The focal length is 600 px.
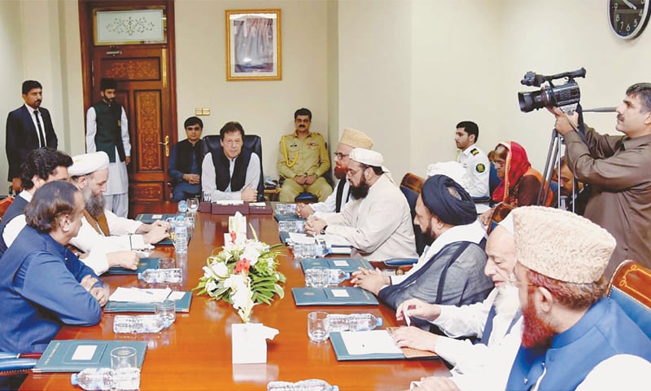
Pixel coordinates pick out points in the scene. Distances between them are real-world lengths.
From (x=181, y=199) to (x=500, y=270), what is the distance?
4988 millimetres

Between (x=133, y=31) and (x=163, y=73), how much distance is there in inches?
24.9

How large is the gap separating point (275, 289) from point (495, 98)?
14.5 feet

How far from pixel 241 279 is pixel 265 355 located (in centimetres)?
30

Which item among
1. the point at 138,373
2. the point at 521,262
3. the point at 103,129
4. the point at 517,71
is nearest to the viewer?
the point at 521,262

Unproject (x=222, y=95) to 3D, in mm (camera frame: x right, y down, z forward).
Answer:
(-1331, -1289, 7699)

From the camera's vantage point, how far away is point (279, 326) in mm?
2055

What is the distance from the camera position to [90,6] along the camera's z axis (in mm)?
7562

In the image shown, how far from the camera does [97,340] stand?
1.91 m

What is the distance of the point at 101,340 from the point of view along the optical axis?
1917 millimetres

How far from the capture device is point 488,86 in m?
6.08

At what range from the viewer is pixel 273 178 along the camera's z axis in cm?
784

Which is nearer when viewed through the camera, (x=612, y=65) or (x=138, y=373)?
(x=138, y=373)

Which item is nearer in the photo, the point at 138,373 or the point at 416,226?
the point at 138,373

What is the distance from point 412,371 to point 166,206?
350cm

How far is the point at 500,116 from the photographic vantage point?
604 centimetres

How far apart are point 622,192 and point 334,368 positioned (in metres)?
2.13

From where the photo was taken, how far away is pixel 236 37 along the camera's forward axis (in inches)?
300

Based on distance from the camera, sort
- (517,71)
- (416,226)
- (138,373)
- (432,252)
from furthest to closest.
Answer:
(517,71), (416,226), (432,252), (138,373)

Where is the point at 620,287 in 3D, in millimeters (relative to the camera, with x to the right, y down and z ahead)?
(870, 272, 1757)

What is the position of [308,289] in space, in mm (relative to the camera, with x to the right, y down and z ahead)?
(-68, 384, 2436)

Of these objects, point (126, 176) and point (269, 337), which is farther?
point (126, 176)

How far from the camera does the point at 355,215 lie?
4.00 metres
